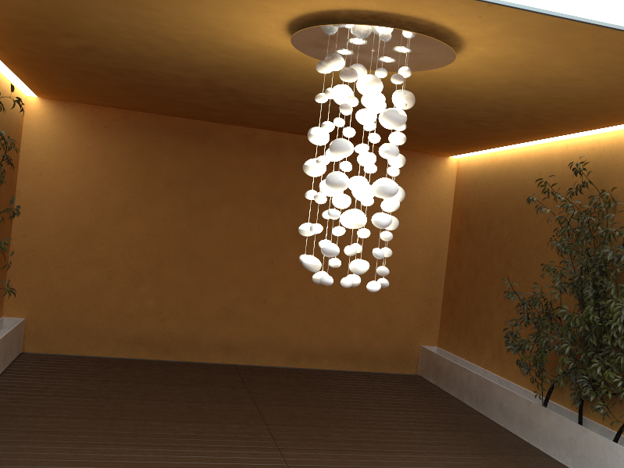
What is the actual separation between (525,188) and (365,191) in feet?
12.4

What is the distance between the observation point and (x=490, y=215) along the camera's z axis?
832cm

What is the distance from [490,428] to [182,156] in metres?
4.79

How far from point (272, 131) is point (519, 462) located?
16.3ft

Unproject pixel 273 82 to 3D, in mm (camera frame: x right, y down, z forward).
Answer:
(-319, -1269, 5824)

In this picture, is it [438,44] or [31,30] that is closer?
[438,44]

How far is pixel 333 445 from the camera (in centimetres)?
585

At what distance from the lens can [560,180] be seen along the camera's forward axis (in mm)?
6939

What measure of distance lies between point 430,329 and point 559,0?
652 cm

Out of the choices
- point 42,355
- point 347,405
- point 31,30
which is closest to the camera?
point 31,30

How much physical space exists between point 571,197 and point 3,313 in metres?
6.46

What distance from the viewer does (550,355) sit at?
677cm

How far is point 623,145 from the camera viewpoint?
6.02m

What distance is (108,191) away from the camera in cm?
844

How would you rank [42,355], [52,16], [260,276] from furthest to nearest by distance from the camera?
[260,276]
[42,355]
[52,16]

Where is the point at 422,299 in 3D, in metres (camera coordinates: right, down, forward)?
(1.50, 0.89, 9.37)

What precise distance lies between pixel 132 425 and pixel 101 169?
3633 millimetres

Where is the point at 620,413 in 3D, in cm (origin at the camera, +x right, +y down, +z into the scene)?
(258, 150, 570)

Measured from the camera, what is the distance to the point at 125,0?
4017mm

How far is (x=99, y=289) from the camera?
8.45 metres

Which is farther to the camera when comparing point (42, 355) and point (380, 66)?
point (42, 355)

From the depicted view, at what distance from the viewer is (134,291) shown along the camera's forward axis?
28.0ft
